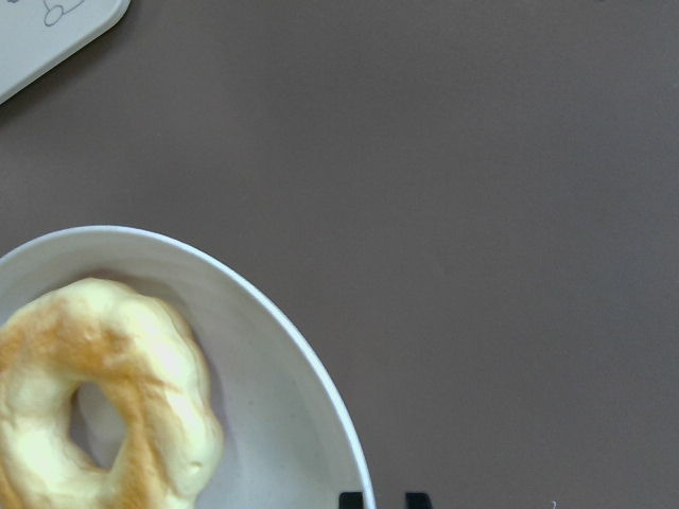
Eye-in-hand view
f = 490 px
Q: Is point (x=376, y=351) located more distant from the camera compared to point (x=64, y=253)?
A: Yes
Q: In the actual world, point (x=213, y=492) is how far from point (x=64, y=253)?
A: About 11.1 centimeters apart.
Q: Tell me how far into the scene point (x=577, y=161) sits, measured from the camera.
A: The camera is 23.9 centimeters from point (x=577, y=161).
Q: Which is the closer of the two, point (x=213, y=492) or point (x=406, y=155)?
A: Point (x=213, y=492) is closer.
